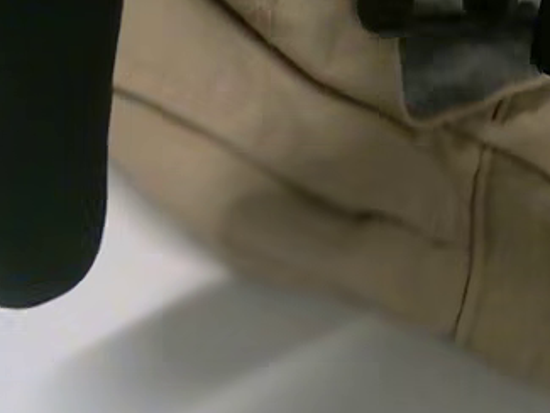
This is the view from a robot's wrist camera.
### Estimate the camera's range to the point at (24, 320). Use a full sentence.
The camera is separated from the point at (24, 320) by 6.3 inches.

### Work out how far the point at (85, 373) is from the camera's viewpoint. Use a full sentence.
The z-distance from the camera to the point at (85, 373) is 6.0 inches.

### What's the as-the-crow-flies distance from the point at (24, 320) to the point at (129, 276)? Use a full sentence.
Measured in 3D, the distance from the point at (24, 320) to the point at (129, 276) is 1.0 inches.

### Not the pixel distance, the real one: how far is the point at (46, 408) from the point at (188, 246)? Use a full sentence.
The point at (46, 408) and the point at (188, 246) sit about 1.9 inches from each other.

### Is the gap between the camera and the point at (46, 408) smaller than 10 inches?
yes

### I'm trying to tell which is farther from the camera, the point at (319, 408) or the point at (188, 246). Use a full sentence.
Checking the point at (319, 408) against the point at (188, 246), the farther from the camera turns out to be the point at (188, 246).

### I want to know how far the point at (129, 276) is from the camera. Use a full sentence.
The point at (129, 276) has a depth from the camera of 6.5 inches.

